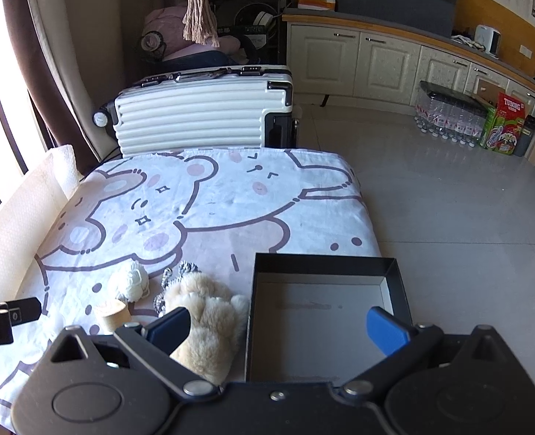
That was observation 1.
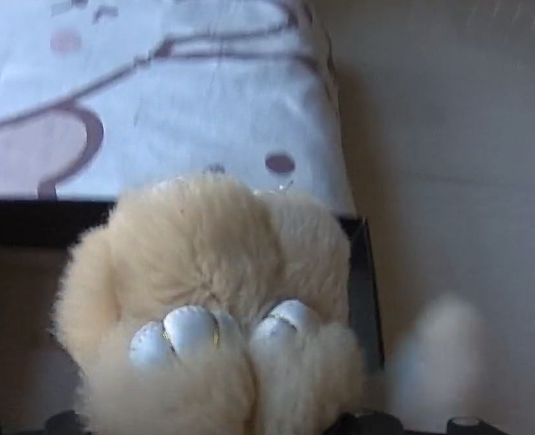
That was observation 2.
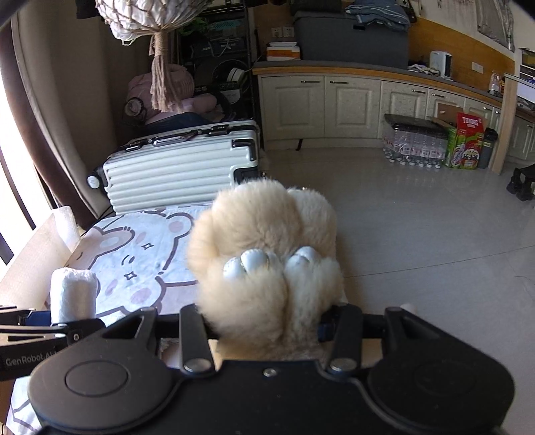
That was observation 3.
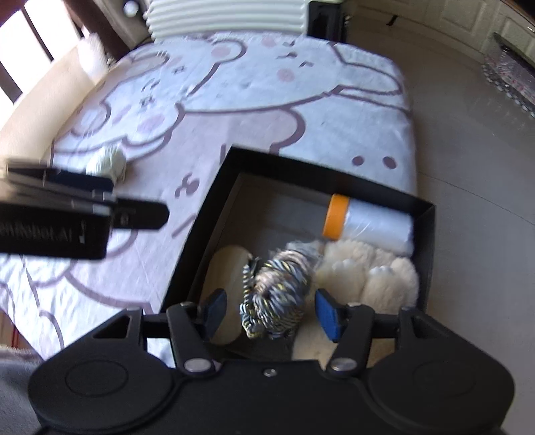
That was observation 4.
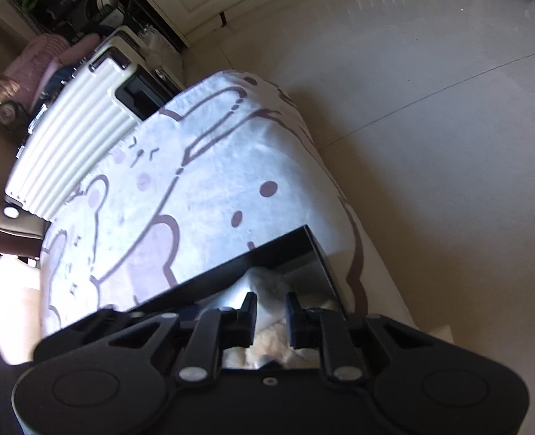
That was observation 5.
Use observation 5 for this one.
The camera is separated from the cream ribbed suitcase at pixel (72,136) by 0.420 m.
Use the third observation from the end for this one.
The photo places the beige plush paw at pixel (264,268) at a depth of 0.097 m.
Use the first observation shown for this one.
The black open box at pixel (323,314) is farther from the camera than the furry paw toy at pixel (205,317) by 0.067 m.
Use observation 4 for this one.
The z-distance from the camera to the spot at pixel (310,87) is 0.345 m.
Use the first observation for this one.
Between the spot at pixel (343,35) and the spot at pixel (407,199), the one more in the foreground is the spot at pixel (407,199).
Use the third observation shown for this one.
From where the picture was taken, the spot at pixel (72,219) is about 0.576 m away.
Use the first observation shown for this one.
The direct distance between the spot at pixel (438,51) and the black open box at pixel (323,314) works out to 1.539 m.
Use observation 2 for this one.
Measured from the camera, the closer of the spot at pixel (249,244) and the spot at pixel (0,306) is the spot at pixel (249,244).
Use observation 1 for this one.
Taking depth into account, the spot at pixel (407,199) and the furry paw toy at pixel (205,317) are 0.772 m apart.
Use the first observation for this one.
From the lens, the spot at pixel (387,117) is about 1.329 m away.
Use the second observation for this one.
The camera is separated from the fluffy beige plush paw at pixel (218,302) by 0.105 m.
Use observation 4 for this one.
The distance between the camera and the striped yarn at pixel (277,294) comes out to 0.124 m.
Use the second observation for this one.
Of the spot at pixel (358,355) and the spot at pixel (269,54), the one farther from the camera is the spot at pixel (269,54).
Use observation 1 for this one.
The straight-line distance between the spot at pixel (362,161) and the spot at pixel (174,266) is 0.816 m.
